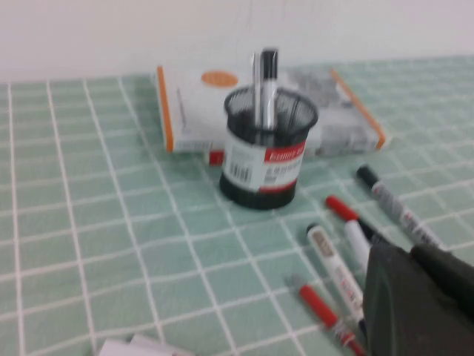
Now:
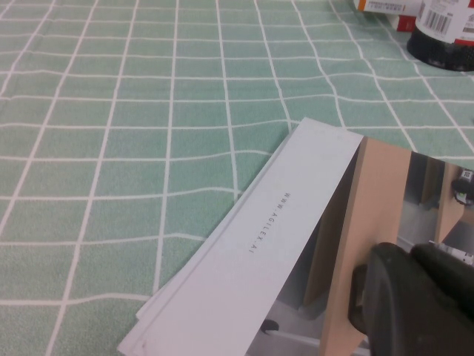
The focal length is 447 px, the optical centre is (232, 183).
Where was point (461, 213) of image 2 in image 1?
out of view
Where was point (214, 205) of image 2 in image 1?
out of view
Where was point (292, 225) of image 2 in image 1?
out of view
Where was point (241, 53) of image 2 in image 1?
[39, 230]
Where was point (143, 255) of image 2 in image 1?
out of view
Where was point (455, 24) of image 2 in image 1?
[256, 175]
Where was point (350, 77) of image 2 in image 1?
[163, 243]
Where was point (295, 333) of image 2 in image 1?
out of view
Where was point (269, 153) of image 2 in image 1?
out of view
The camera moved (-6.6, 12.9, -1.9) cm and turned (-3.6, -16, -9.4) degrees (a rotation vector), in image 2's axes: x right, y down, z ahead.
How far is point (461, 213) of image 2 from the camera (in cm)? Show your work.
Same point in image 1: out of view, so can't triangulate
Estimated depth ≈ 28.7 cm
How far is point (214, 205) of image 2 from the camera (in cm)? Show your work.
Same point in image 1: out of view, so can't triangulate
Estimated depth ≈ 29.1 cm
